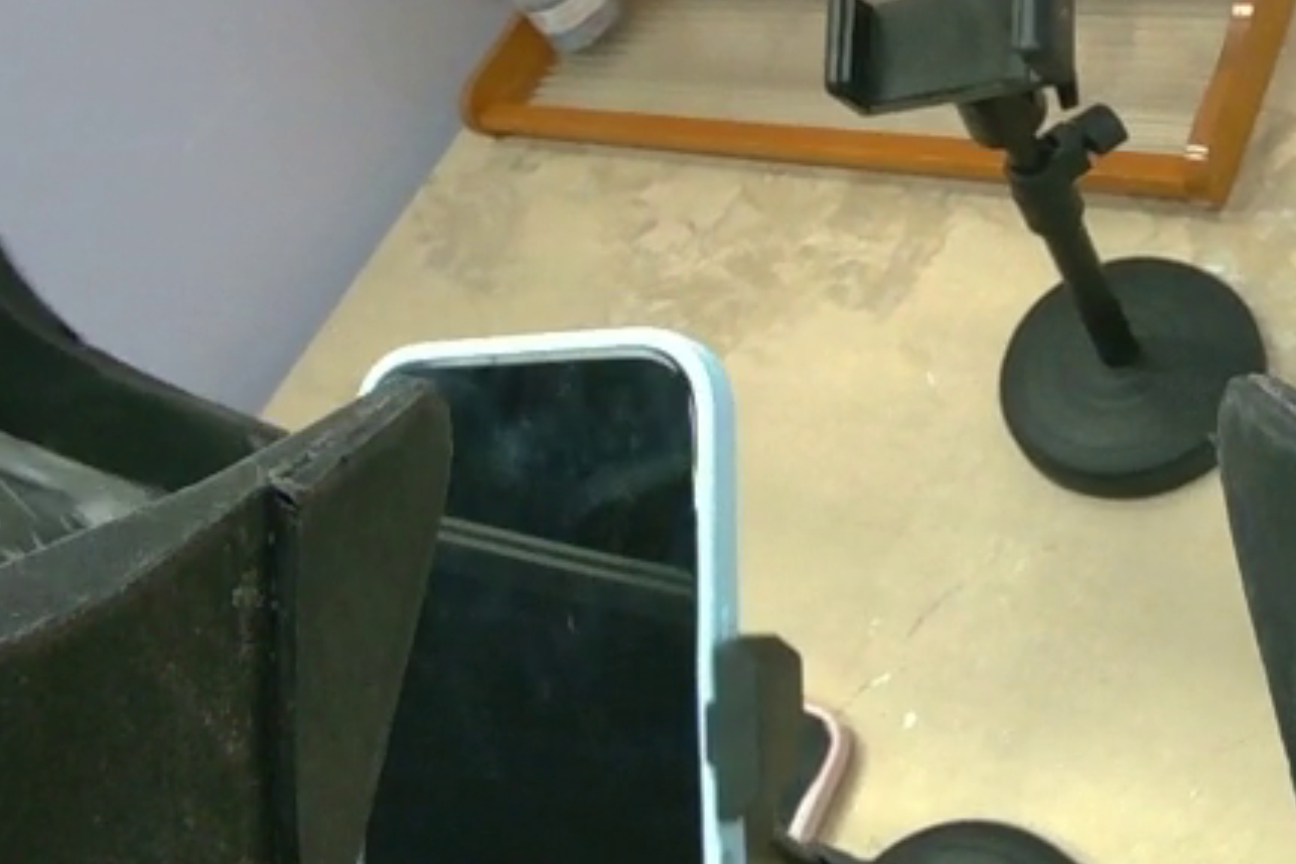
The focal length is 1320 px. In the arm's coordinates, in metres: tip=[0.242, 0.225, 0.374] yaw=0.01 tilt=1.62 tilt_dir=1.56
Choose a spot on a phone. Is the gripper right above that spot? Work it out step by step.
Phone: pixel (557, 669)
Where the gripper would land: below the picture
Offset right in the picture ≈ -0.084 m
Offset up in the picture ≈ 0.013 m
Picture right, in the arm's axes = (cos(yaw), sin(yaw)) = (cos(0.01), sin(0.01)) = (1.000, 0.010)
Picture up, in the arm's axes = (-sin(yaw), cos(yaw)) = (-0.010, 1.000)
Move = offset right × picture right + offset up × picture up = -0.084 × (1.000, 0.010) + 0.013 × (-0.010, 1.000) = (-0.084, 0.012) m
Target = tip + move = (0.242, 0.225) + (-0.084, 0.012) = (0.158, 0.237) m
Distance to move = √((-0.084)² + 0.012²) = 0.085 m
Lined up (within 0.02 m)? 0.085 ≥ 0.02, so no
